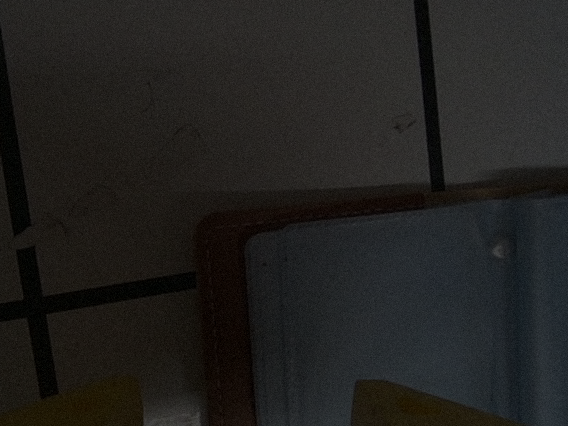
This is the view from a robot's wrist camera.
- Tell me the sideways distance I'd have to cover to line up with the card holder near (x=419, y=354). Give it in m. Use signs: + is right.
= 0.042
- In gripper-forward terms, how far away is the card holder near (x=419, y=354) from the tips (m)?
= 0.033
